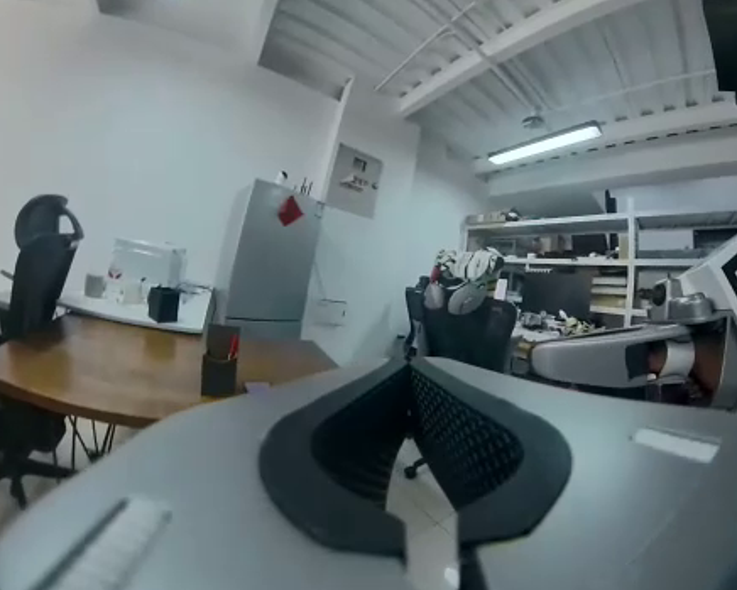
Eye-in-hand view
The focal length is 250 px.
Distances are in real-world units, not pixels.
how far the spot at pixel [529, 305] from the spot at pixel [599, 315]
About 69 centimetres.
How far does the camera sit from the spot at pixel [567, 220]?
About 199 centimetres.
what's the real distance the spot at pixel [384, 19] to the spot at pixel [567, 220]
About 249 centimetres.
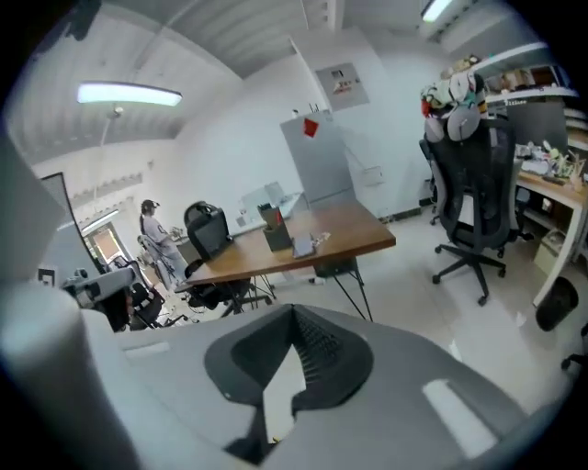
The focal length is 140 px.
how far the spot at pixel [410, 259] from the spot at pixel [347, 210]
About 99 centimetres.
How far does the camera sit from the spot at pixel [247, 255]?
About 65 centimetres.
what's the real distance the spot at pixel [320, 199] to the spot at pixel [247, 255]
About 103 centimetres.
